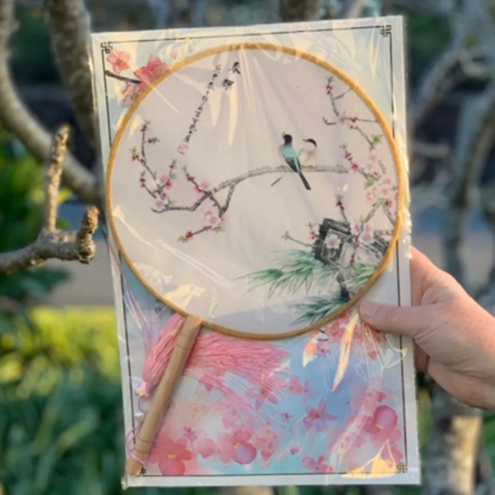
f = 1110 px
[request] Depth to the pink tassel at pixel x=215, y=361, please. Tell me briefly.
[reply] Around 902mm.
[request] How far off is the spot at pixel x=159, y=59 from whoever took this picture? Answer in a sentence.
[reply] The spot at pixel x=159, y=59 sits about 885mm away.
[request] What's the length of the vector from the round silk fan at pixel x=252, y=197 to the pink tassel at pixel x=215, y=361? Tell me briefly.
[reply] roughly 136mm
